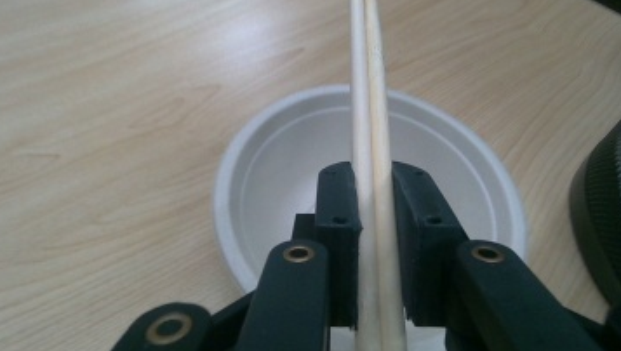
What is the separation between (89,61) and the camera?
0.837 ft

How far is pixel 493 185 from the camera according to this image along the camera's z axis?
0.551 feet

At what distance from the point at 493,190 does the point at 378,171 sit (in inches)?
3.20

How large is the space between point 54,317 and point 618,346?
193mm

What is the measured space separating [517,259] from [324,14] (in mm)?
288

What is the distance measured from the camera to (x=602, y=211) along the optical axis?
19.0cm

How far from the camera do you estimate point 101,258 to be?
18.1 cm

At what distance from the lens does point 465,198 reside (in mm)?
176

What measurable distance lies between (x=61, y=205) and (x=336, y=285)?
0.172m

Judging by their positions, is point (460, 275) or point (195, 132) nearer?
point (460, 275)

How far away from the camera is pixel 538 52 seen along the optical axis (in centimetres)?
31.4

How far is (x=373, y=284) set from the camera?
0.286ft

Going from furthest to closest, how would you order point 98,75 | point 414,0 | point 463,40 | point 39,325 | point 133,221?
point 414,0 > point 463,40 > point 98,75 > point 133,221 > point 39,325

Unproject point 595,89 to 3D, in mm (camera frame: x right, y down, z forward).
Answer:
(234, -71, 293)

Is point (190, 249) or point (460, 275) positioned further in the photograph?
point (190, 249)

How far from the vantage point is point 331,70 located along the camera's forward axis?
0.897 ft

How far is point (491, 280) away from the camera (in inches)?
2.48

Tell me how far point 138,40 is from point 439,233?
0.268 m

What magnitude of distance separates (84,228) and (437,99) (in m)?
0.230

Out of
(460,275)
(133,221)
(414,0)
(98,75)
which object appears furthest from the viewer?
(414,0)

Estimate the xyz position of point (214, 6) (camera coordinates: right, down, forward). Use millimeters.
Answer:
(-76, -136, 305)

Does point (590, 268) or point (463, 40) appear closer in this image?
point (590, 268)

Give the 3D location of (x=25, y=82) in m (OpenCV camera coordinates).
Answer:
(-0.174, -0.057, 0.239)
